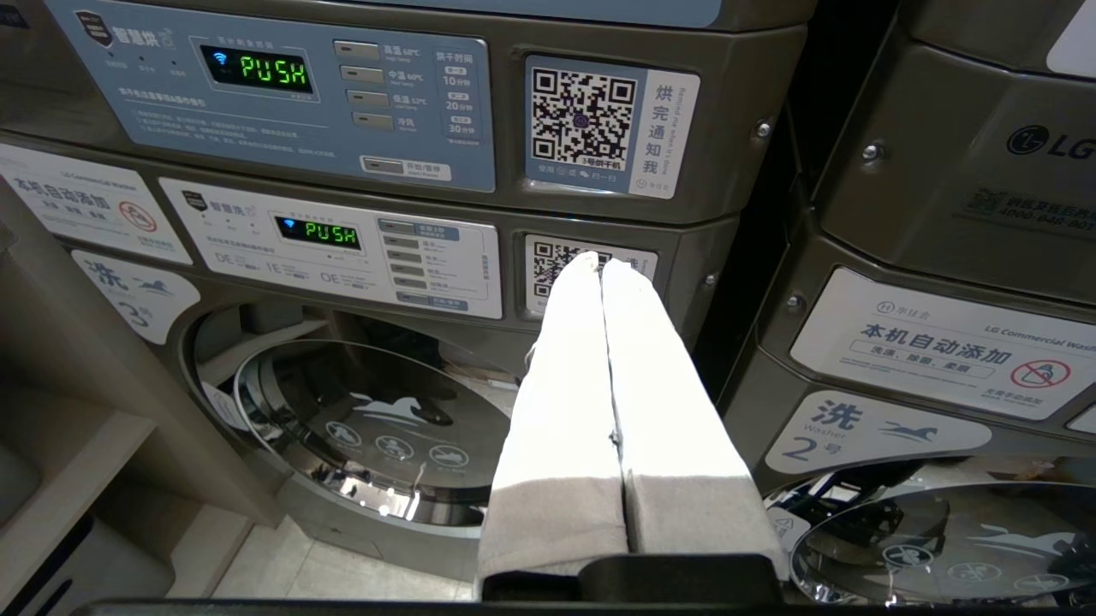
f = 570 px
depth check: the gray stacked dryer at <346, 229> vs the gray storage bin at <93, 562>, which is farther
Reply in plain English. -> The gray storage bin is further away.
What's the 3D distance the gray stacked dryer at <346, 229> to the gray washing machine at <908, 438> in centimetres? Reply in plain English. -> About 50.3 centimeters.
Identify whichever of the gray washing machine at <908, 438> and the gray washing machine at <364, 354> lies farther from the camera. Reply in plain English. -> The more distant is the gray washing machine at <364, 354>.
